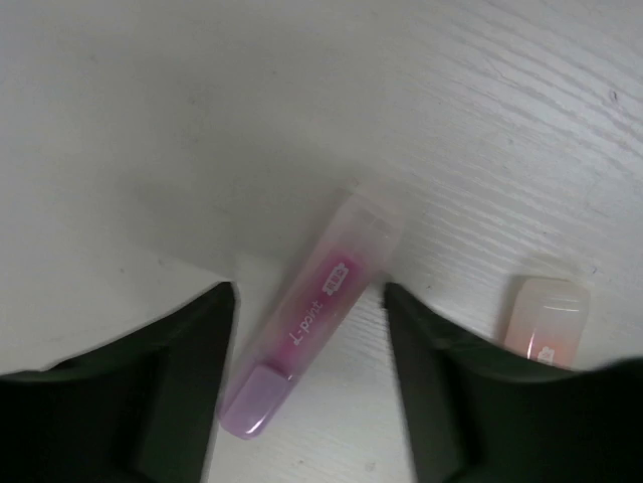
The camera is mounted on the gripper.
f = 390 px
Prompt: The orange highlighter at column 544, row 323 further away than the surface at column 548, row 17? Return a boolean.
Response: true

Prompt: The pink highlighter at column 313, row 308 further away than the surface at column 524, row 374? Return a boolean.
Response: true

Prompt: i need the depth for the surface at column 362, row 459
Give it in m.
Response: Roughly 0.181 m from the viewpoint.

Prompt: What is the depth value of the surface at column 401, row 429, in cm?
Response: About 17.1 cm from the camera.

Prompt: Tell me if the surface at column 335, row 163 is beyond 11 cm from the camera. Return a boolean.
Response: true

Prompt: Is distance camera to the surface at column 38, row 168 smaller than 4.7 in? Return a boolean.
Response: false

